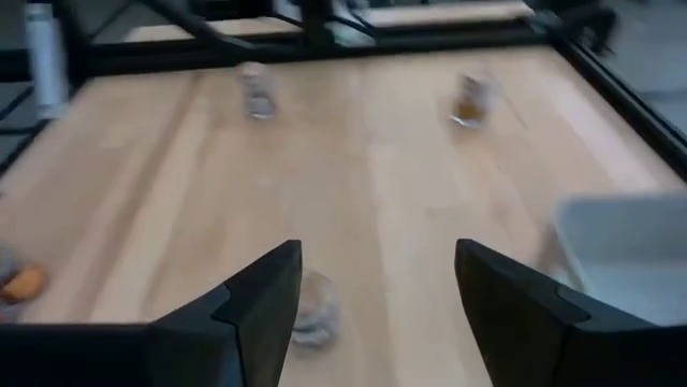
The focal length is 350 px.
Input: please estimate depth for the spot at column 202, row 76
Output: approximately 536 mm
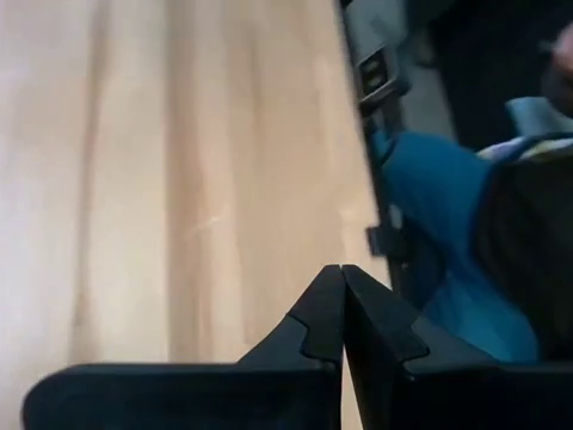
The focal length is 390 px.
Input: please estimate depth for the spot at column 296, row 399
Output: approximately 34 mm
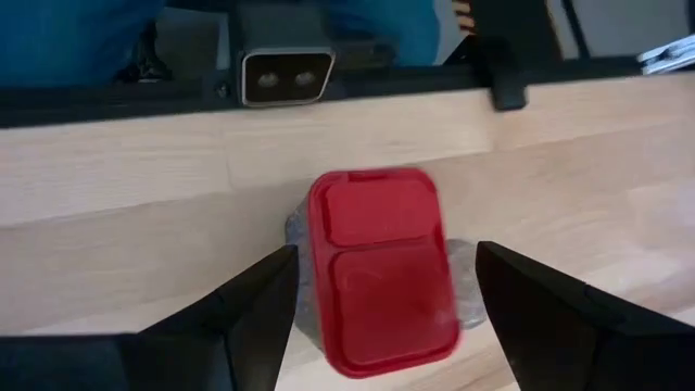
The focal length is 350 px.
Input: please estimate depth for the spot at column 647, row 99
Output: approximately 294 mm
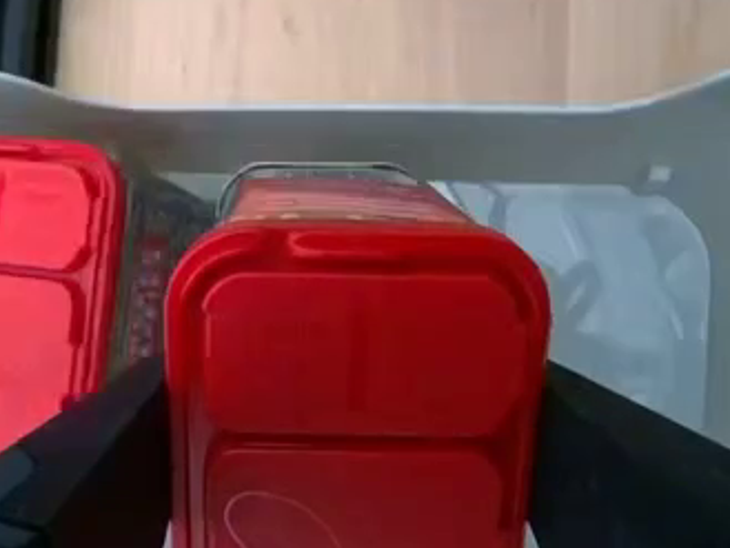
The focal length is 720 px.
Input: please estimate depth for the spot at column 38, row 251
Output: approximately 129 mm
